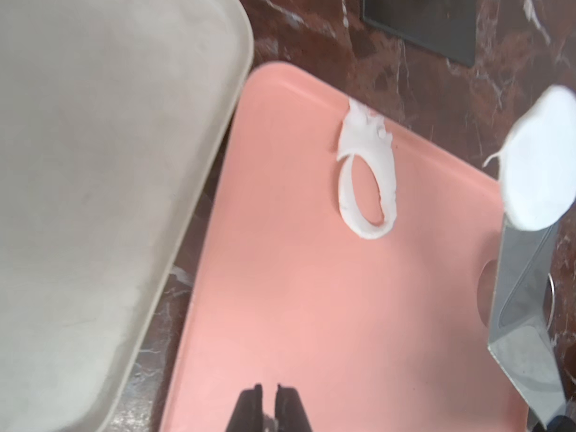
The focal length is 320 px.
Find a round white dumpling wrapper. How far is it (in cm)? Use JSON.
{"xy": [542, 155], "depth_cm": 13.8}
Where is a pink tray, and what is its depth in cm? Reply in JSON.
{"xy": [347, 318], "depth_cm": 24.5}
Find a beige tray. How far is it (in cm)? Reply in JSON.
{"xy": [29, 78], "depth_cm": 16.0}
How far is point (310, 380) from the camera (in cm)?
23.1
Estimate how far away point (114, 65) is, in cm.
17.6
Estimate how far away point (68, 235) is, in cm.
16.7
